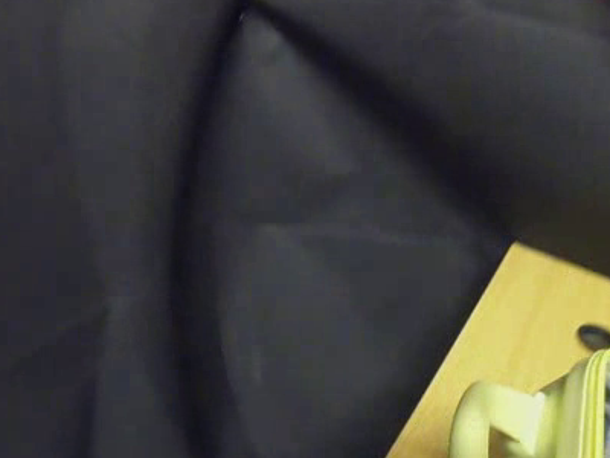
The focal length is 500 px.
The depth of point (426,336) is 740 millimeters.
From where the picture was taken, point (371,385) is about 771 millimeters away.
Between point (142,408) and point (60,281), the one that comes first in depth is point (60,281).
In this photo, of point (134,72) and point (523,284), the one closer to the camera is point (134,72).
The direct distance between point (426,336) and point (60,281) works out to 548 millimeters.
